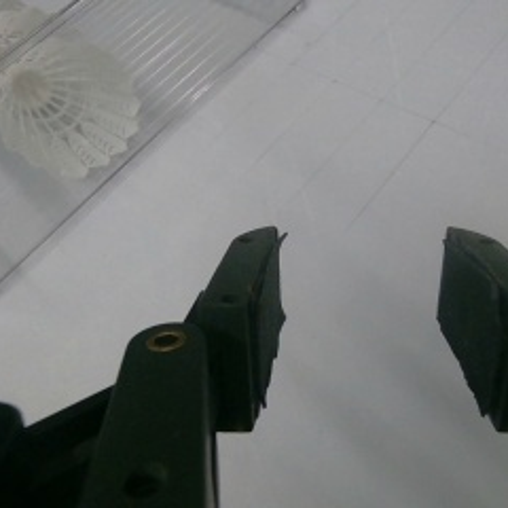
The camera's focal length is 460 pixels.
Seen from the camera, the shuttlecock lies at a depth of 0.258 m.
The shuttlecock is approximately 0.076 m in width.
